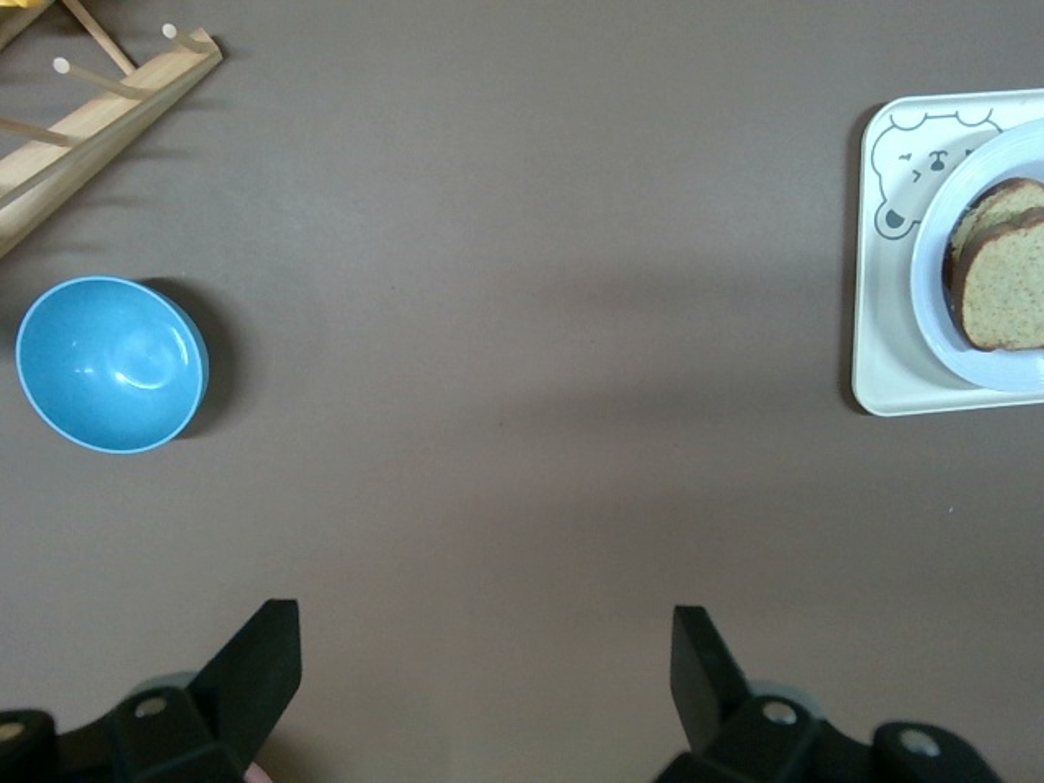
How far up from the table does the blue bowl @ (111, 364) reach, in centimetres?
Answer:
approximately 5.1 cm
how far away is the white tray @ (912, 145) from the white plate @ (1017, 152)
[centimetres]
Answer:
approximately 7.5 cm
